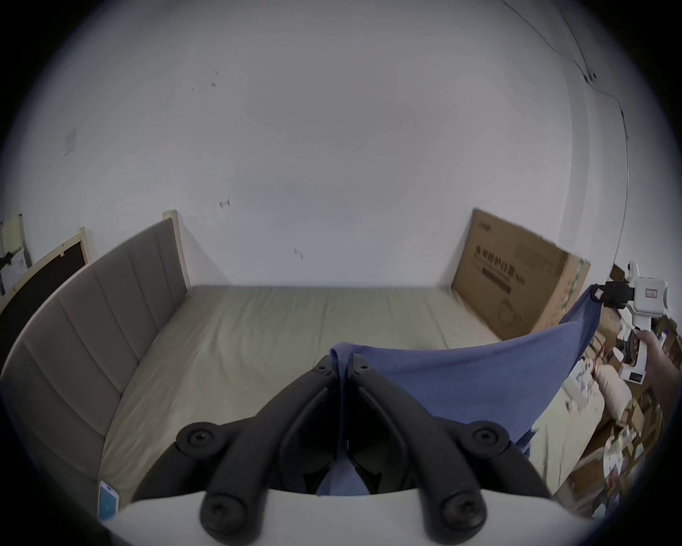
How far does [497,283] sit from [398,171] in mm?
721

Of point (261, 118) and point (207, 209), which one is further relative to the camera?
point (207, 209)

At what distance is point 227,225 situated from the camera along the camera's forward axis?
2.566ft

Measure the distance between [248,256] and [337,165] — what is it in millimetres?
560

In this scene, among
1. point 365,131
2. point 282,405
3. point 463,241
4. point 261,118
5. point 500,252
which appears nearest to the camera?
point 282,405

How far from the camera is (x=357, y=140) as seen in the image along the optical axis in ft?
2.343

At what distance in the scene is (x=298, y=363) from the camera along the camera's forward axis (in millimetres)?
568

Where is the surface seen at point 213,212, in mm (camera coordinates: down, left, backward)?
(-270, 558, -742)

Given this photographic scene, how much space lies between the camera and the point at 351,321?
779mm

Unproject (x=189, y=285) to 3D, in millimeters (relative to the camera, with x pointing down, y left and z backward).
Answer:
(58, 772, -838)

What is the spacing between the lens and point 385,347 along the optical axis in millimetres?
683

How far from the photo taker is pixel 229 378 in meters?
0.475

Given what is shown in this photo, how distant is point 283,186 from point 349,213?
0.305 metres

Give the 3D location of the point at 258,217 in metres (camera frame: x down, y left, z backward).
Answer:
(-0.243, 0.355, -0.795)

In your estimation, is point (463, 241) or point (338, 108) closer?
point (338, 108)

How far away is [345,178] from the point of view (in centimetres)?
78.6

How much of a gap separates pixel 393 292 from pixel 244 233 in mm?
776

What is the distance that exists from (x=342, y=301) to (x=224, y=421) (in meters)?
0.660

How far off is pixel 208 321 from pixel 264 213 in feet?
1.625

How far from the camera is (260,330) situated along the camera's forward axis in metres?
0.670

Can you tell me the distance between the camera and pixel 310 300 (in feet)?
2.868

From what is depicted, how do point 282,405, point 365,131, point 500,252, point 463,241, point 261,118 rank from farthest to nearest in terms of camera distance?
1. point 463,241
2. point 500,252
3. point 365,131
4. point 261,118
5. point 282,405

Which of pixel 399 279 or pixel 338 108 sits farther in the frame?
pixel 399 279
